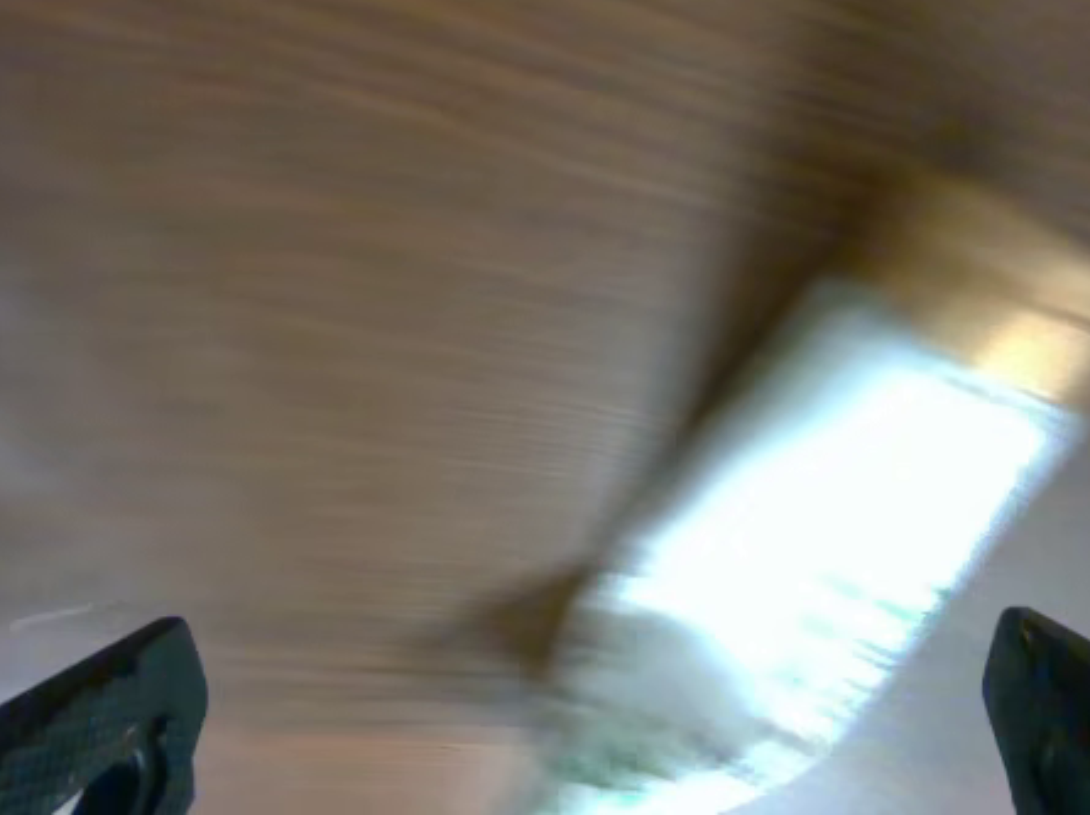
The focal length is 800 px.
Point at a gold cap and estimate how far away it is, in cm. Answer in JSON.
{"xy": [1007, 297], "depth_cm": 14.1}
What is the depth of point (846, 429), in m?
0.162
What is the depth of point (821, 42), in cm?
16.0
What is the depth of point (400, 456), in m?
0.191
